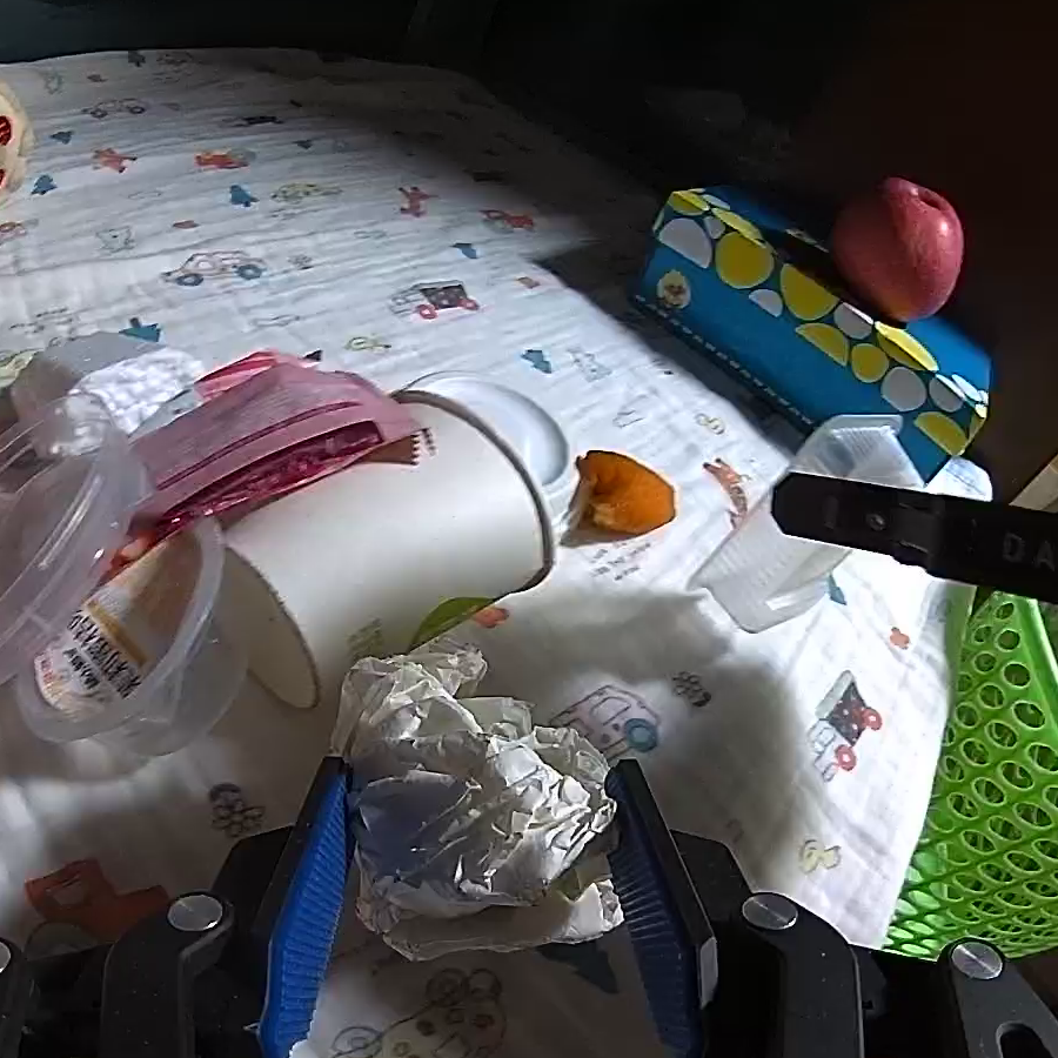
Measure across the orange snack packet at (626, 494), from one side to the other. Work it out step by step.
Actual span ≈ 3.1 cm
Edge pixels: (626, 456), (626, 534)
Span in pixels = 534 - 456 = 78 px
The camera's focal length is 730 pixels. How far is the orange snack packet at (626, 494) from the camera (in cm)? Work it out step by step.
Distance from the camera = focal length * actual span / span in pixels = 730 * 3.1 / 78 = 29.0 cm
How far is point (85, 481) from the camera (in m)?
0.16
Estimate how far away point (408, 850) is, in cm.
11.5
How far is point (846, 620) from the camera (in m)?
0.30
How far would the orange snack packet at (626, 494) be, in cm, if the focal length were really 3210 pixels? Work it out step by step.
Distance from the camera = focal length * actual span / span in pixels = 3210 * 3.1 / 78 = 127.6 cm
